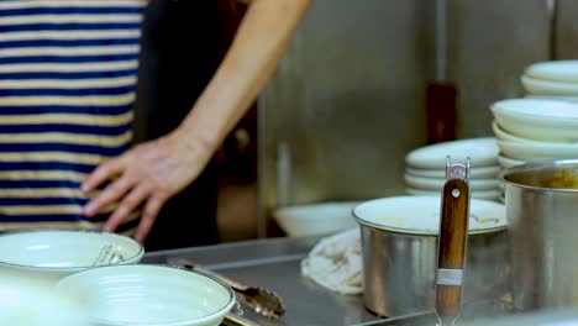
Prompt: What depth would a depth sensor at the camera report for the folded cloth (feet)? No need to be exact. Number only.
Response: 7

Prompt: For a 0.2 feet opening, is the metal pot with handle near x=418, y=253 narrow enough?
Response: No

